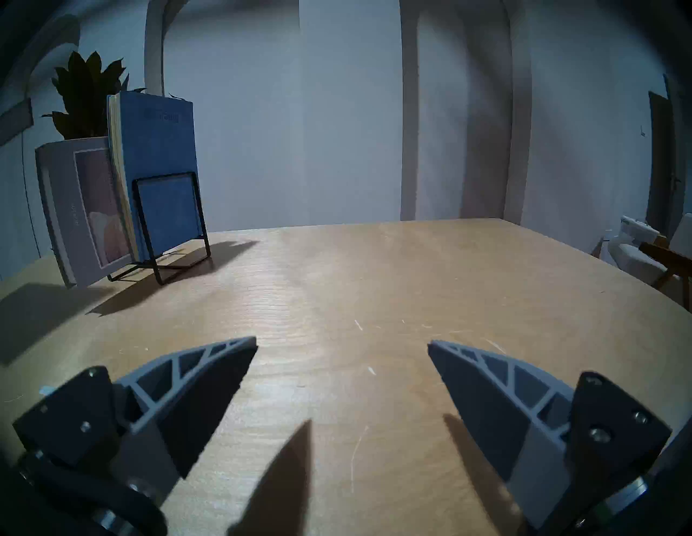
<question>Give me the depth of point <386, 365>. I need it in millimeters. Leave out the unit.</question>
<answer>194</answer>
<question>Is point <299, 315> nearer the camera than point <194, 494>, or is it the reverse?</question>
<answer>point <194, 494></answer>
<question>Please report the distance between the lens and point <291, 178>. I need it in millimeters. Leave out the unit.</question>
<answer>1496</answer>
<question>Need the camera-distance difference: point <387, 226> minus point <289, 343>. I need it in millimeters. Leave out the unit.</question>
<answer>356</answer>
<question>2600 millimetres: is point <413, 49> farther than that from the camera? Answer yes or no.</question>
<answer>No</answer>
